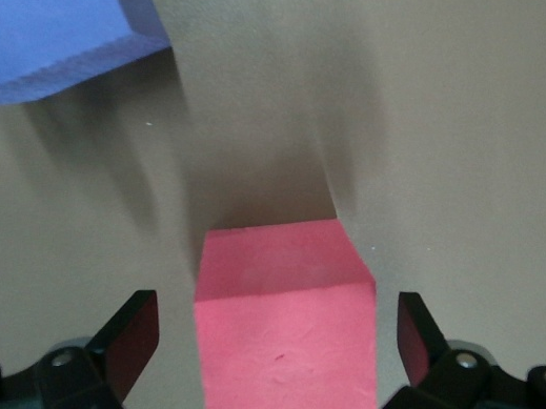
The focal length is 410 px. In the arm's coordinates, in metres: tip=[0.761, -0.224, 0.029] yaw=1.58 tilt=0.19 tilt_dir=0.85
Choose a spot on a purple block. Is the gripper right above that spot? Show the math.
Purple block: at (60, 12)
Going straight down, the gripper lands at: (277, 315)
Error right in the picture ~ -0.055 m
Error up in the picture ~ 0.113 m
Picture right, in the arm's axes = (cos(yaw), sin(yaw)) = (cos(1.58), sin(1.58)) = (-0.009, 1.000)
Picture up, in the arm's axes = (-sin(yaw), cos(yaw)) = (-1.000, -0.009)
Move = error right * picture right + error up * picture up = -0.055 * (-0.009, 1.000) + 0.113 * (-1.000, -0.009) = (-0.113, -0.056) m
New position = tip + move = (0.761, -0.224) + (-0.113, -0.056) = (0.648, -0.280) m
Distance to move = sqrt((-0.113)**2 + (-0.056)**2) = 0.126 m
Lined up (within 0.02 m)? 0.126 >= 0.02, so no
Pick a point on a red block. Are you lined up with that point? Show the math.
Red block: at (284, 298)
Going straight down, the gripper lands at: (277, 315)
Error right in the picture ~ 0.001 m
Error up in the picture ~ 0.024 m
Picture right, in the arm's axes = (cos(yaw), sin(yaw)) = (cos(1.58), sin(1.58)) = (-0.009, 1.000)
Picture up, in the arm's axes = (-sin(yaw), cos(yaw)) = (-1.000, -0.009)
Move = error right * picture right + error up * picture up = 0.001 * (-0.009, 1.000) + 0.024 * (-1.000, -0.009) = (-0.024, 0.001) m
New position = tip + move = (0.761, -0.224) + (-0.024, 0.001) = (0.737, -0.223) m
Distance to move = sqrt((-0.024)**2 + 0.001**2) = 0.024 m
Lined up (within 0.02 m)? 0.024 >= 0.02, so no
